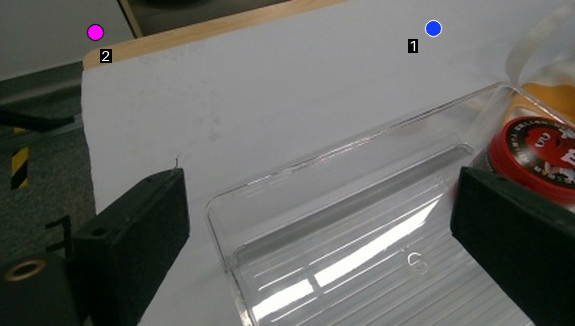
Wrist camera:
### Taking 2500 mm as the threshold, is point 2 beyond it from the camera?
no

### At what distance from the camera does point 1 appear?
approx. 427 mm

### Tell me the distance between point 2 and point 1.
approx. 1306 mm

